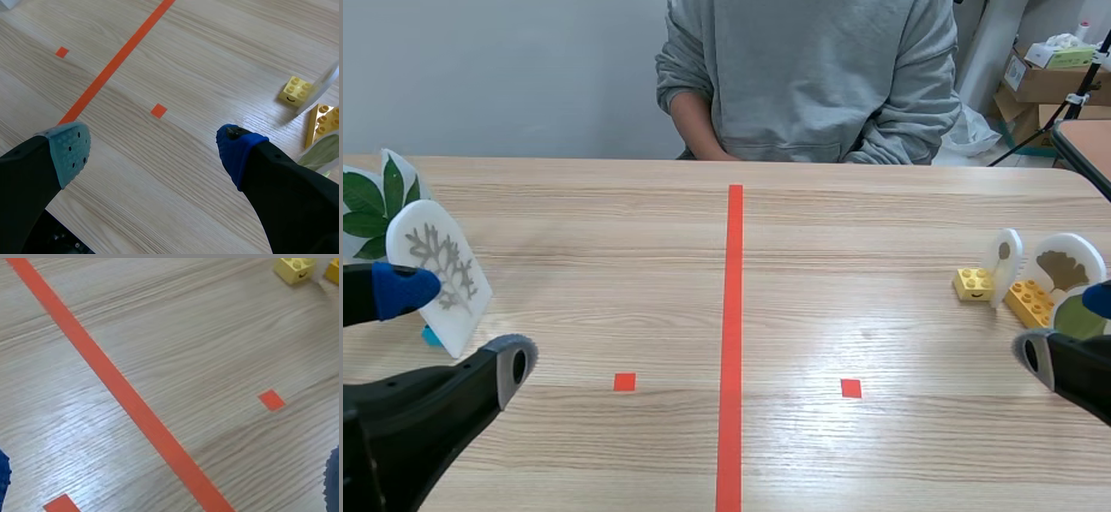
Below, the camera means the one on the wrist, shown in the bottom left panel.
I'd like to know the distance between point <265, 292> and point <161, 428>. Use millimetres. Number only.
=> 221
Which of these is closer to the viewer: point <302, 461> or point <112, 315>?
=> point <302, 461>
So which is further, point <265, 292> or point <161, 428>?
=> point <265, 292>
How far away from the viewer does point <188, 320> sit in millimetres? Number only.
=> 476
